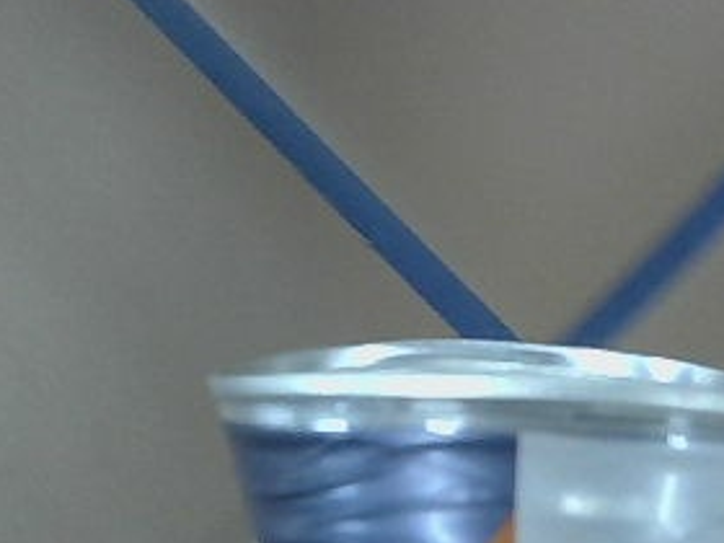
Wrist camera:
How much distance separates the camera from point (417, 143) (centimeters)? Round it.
Approximately 30 centimeters.
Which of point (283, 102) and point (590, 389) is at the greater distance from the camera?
Point (283, 102).
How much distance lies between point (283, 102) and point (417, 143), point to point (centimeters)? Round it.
Best guess: 4 centimeters.
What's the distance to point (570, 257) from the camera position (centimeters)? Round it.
30 centimeters or so.
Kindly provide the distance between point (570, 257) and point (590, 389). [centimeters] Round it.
About 17 centimeters apart.
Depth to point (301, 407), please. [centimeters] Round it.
It's 13 centimeters away.
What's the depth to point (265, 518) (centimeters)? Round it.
Somewhere near 14 centimeters.
